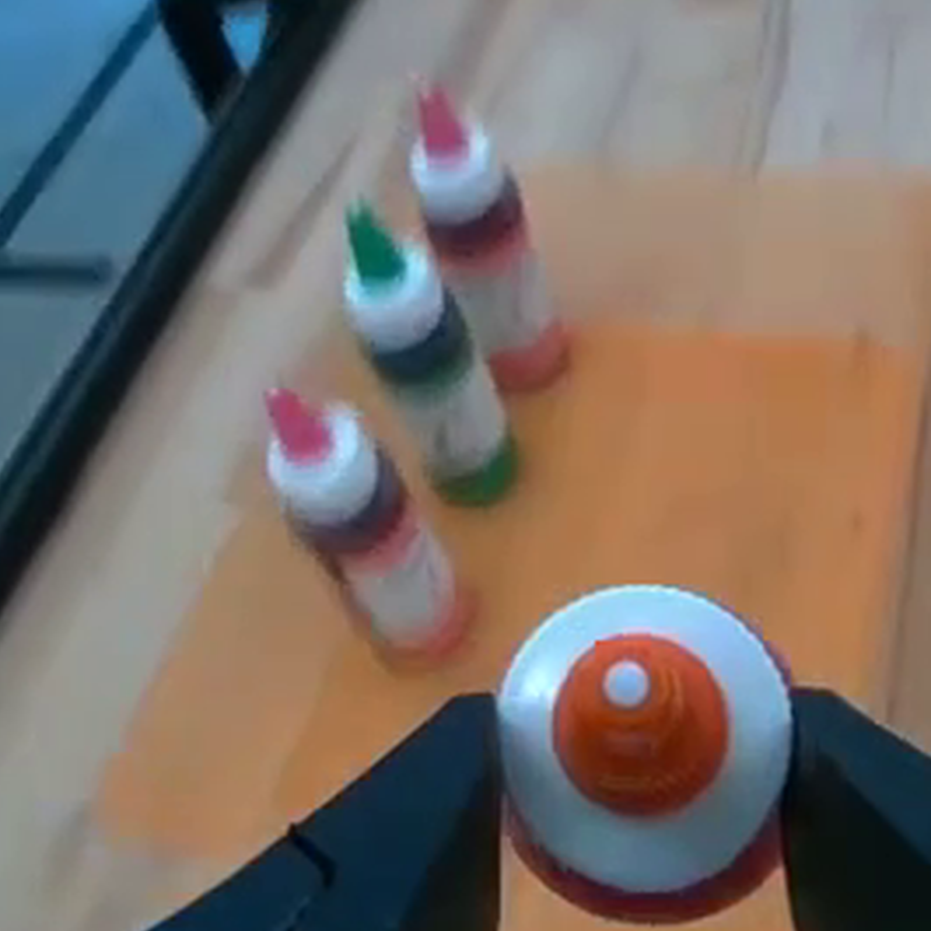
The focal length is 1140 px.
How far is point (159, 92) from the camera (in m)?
2.281
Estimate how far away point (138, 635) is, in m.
0.408
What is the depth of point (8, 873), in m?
0.366
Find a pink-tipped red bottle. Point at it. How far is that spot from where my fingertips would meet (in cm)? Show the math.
Where the fingertips would meet: pixel (651, 753), depth: about 11.0 cm
Pink-tipped red bottle: pixel (463, 187), depth: about 35.9 cm
Ahead = object depth - fingertip depth = 35.9 - 11.0 = 24.9 cm
Right of the fingertips: about -3.6 cm
Down from the fingertips: about -13.5 cm
Straight-line distance = sqrt(ahead^2 + right^2 + down^2) = sqrt(24.9^2 + (-3.6)^2 + (-13.5)^2) = 28.6 cm
